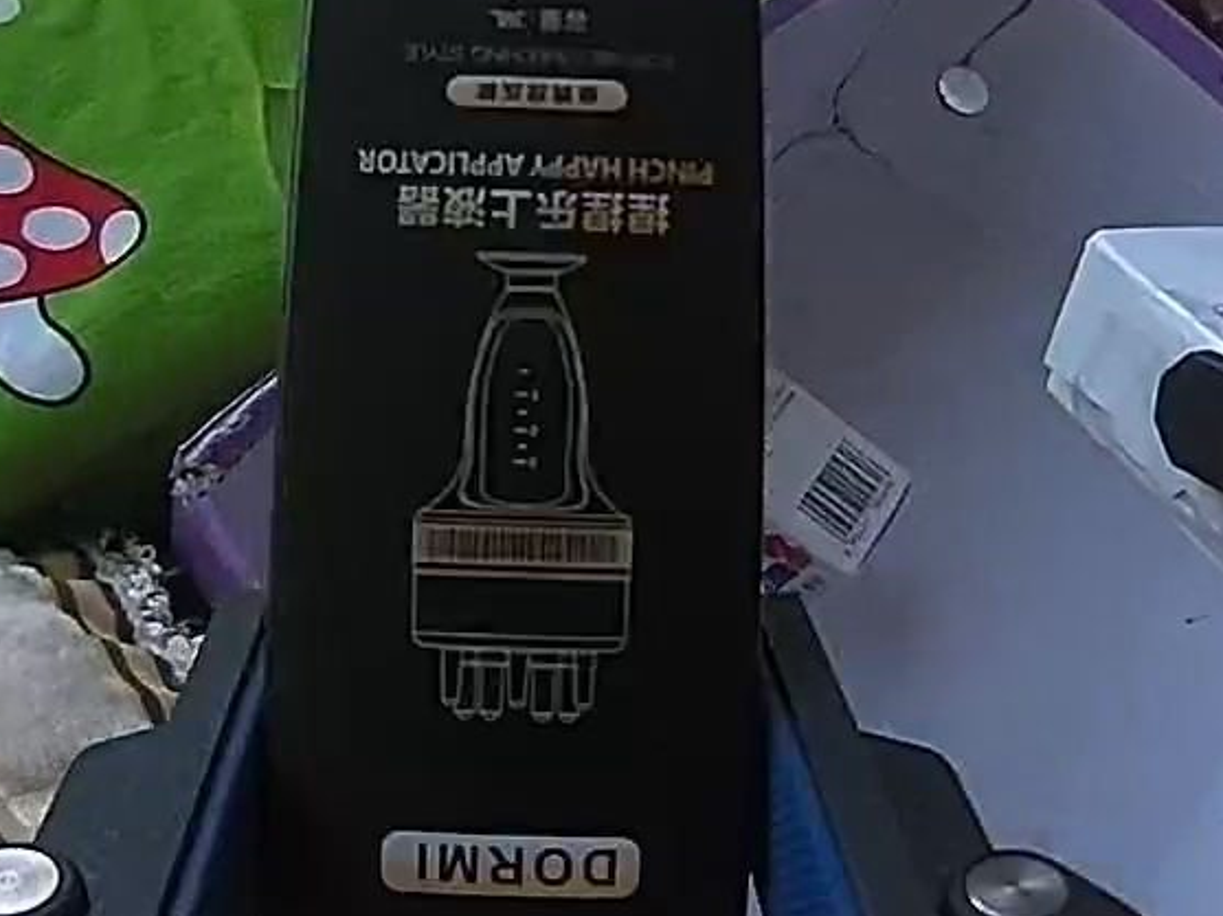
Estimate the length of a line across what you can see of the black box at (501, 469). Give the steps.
True span ≈ 3.7 cm
Edge pixels: (280, 463), (758, 476)
Apparent span = √((758 − 280)² + (476 − 463)²) = 478 px
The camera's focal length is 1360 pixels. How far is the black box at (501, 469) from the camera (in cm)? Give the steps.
Depth = focal length × true span ÷ apparent span = 1360 × 3.7 ÷ 478 = 10.5 cm
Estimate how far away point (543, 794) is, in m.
0.10
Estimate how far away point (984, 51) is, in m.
0.41
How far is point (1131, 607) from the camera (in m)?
0.38
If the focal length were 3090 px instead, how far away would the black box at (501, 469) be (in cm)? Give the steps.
Depth = focal length × true span ÷ apparent span = 3090 × 3.7 ÷ 478 = 23.9 cm
